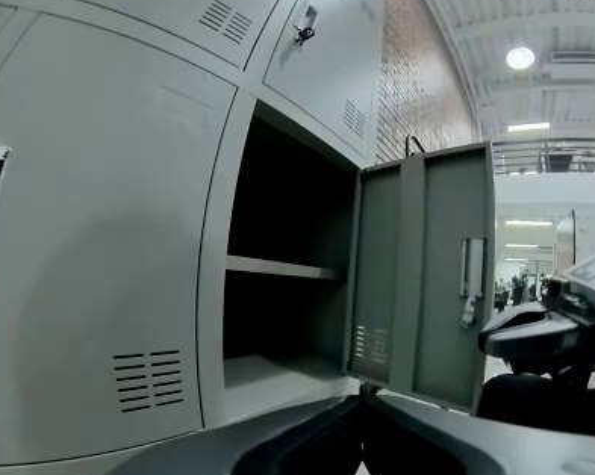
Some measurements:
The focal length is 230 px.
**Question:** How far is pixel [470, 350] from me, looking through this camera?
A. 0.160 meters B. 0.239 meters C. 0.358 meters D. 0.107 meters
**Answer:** B

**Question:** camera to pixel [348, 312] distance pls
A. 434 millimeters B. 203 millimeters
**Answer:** A

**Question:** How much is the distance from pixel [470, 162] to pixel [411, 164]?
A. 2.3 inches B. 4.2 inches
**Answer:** B

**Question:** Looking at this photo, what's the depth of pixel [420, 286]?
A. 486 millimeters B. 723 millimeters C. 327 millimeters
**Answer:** C

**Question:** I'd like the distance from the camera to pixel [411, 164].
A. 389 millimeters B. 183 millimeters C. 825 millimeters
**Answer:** A

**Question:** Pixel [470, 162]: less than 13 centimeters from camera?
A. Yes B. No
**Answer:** B

